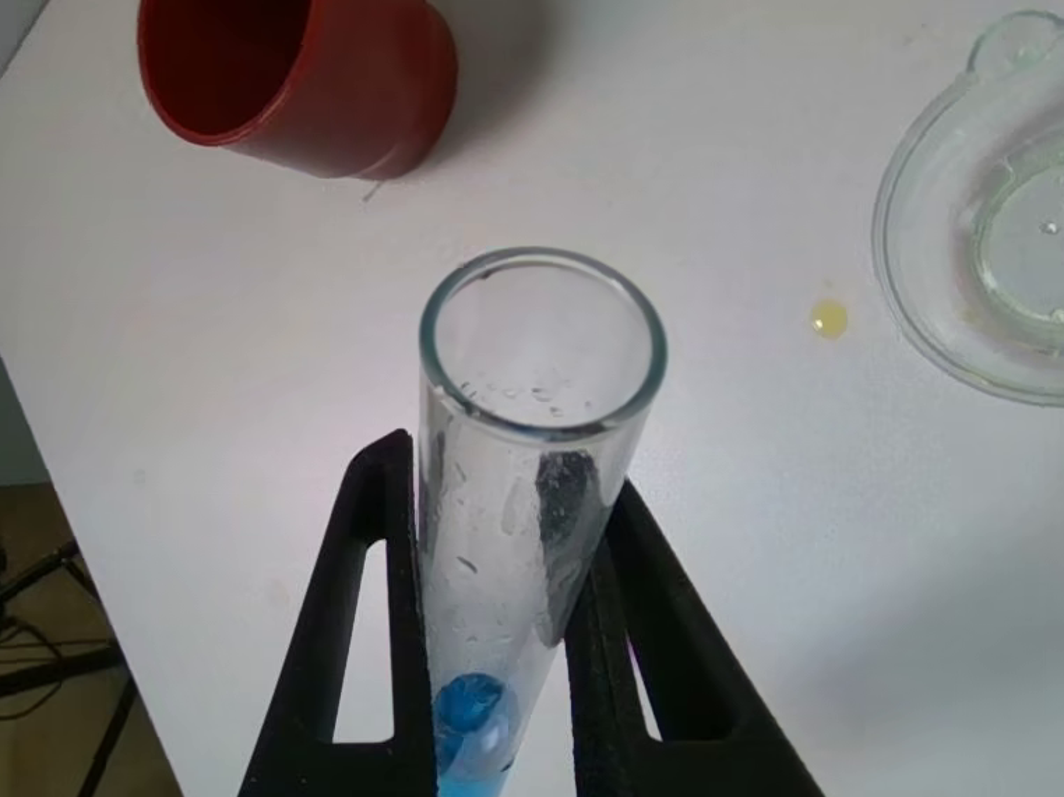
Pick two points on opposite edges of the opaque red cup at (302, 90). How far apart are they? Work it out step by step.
True size ≈ 11.3 cm
Edges: (144, 90), (457, 90)
Size in pixels = 457 - 144 = 313 px
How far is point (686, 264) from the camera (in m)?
0.298
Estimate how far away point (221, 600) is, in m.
0.435
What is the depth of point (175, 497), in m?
0.448
